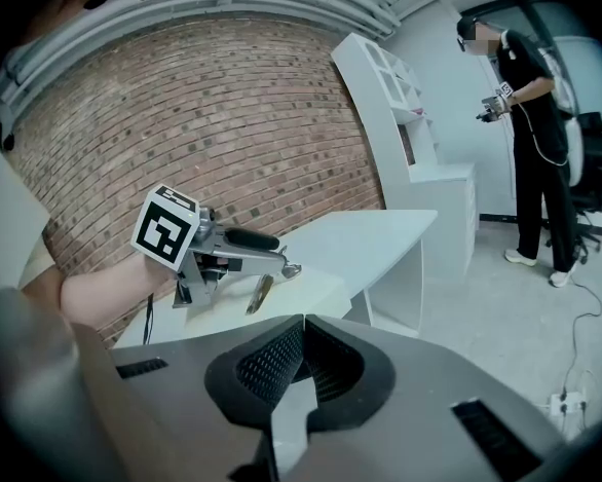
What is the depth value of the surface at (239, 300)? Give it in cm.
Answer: The depth is 25.1 centimeters.
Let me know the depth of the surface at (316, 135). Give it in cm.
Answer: Depth: 86.7 centimeters.
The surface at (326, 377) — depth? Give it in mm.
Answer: The surface at (326, 377) sits about 79 millimeters away.
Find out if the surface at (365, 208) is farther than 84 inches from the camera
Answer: no
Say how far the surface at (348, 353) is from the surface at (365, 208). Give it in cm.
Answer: About 120.5 centimeters apart.
